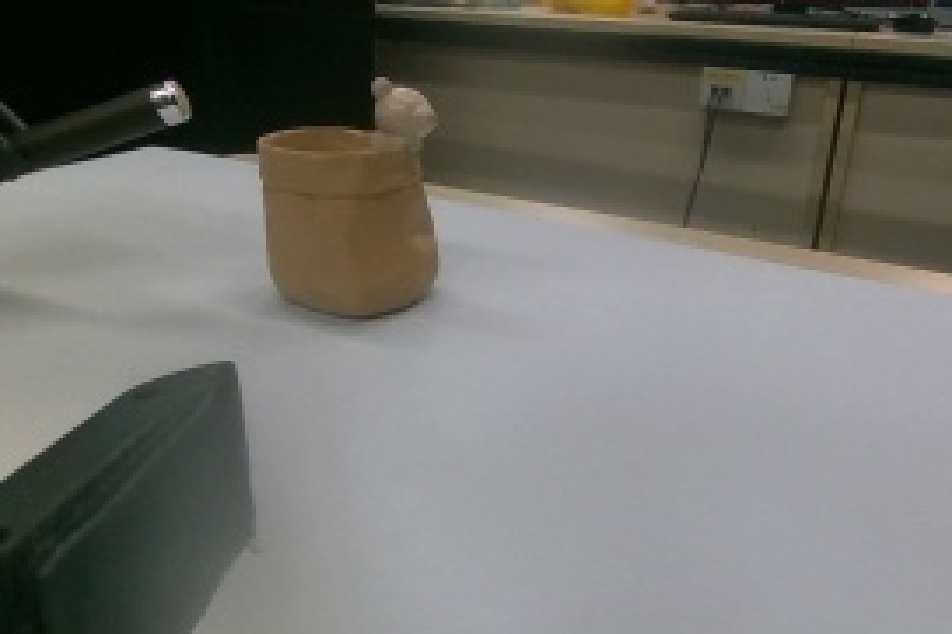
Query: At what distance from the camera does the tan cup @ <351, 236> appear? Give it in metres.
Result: 0.346 m
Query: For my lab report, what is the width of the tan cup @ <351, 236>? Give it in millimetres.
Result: 75 mm
